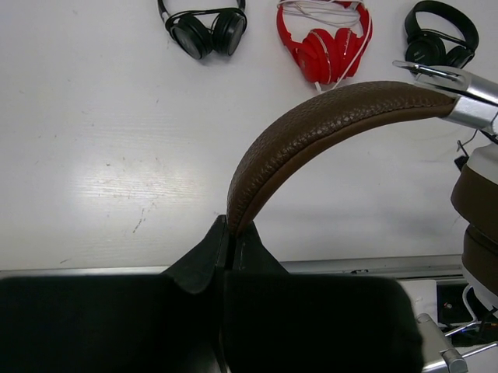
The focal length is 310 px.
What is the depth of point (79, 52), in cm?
49.0
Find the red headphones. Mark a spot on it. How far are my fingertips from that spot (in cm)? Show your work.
Where the fingertips would meet: at (236, 223), depth: about 14.9 cm
Red headphones: at (324, 56), depth: about 49.4 cm
Ahead = object depth - fingertip depth = 49.4 - 14.9 = 34.5 cm
Right of the fingertips: about 12.8 cm
Down from the fingertips: about -23.3 cm
Straight-line distance = sqrt(ahead^2 + right^2 + down^2) = sqrt(34.5^2 + 12.8^2 + (-23.3)^2) = 43.6 cm
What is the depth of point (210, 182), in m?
0.514
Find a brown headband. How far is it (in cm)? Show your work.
Location: (350, 110)
Edges: (229, 192), (414, 86)
Apparent size = sqrt((414 - 229)^2 + (192 - 86)^2) = 213 px
Actual size: about 7.5 cm
Distance from the camera = focal length * actual size / apparent size = 310 * 7.5 / 213 = 10.9 cm
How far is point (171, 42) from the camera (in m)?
0.520
